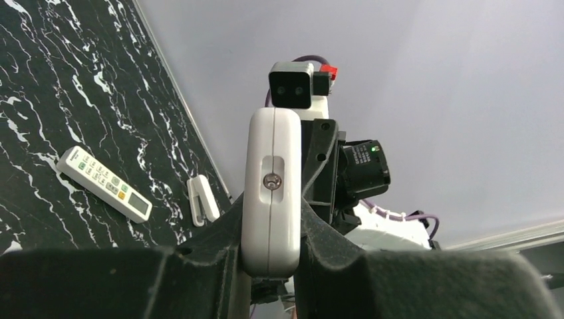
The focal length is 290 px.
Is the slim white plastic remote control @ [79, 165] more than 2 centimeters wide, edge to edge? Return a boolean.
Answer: True
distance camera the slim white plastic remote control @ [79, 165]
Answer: 374 millimeters
